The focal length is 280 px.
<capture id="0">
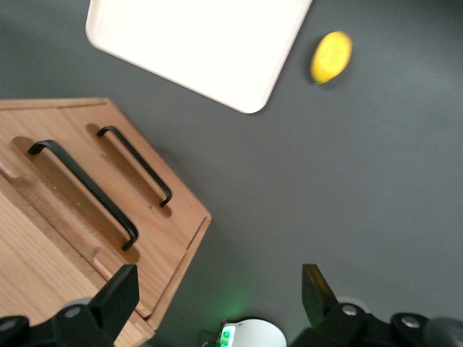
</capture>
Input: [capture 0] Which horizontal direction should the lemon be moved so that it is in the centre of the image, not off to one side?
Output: left
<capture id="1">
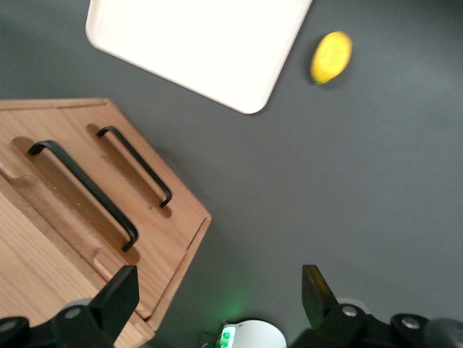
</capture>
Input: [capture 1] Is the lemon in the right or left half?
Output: right
